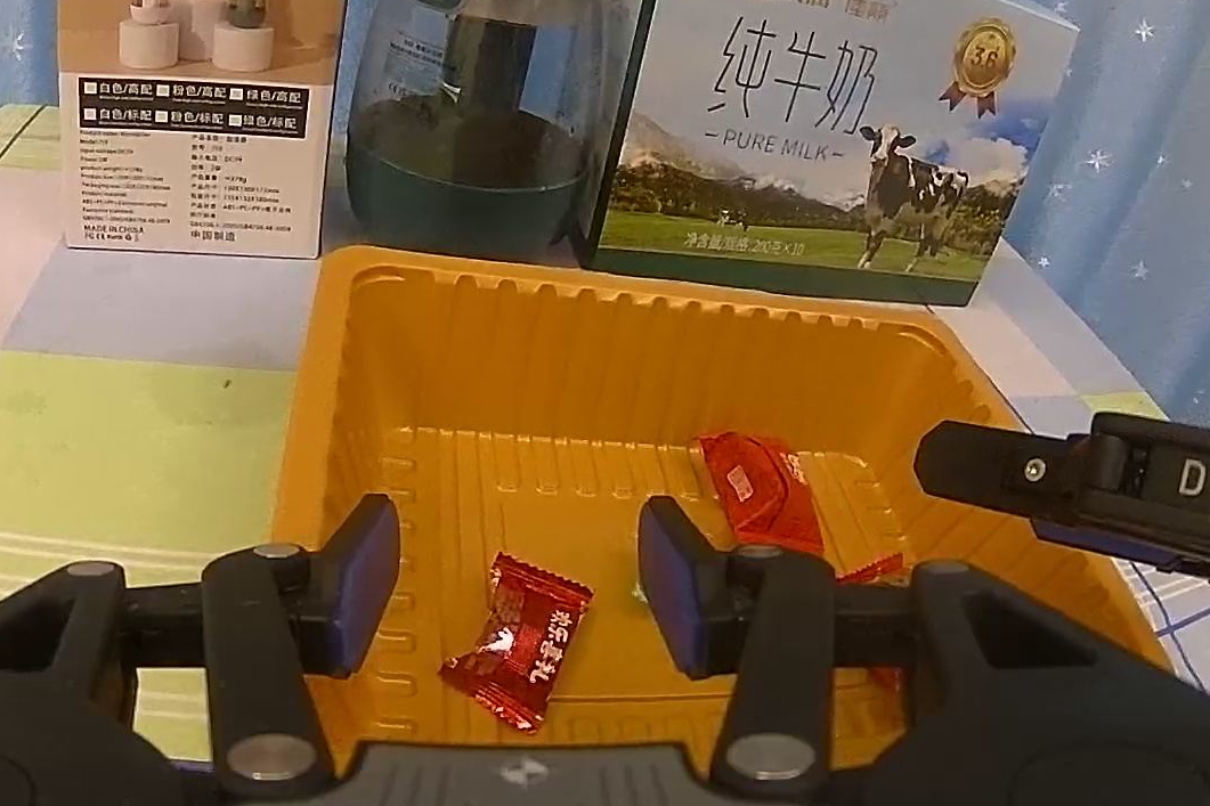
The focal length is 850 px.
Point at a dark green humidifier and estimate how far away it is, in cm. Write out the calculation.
Pixel: (477, 87)
Endpoints: (358, 73), (597, 107)
Size in pixels = sqrt((597 - 358)^2 + (107 - 73)^2) = 241 px
Physical size ≈ 11.5 cm
Depth = focal length * physical size / size in pixels = 850 * 11.5 / 241 = 40.6 cm
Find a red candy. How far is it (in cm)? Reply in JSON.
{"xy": [534, 611], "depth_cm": 25.2}
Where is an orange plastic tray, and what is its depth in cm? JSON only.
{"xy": [516, 405], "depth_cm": 33.4}
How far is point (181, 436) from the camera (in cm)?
30.3
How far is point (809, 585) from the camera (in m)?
0.091
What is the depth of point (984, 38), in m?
0.405
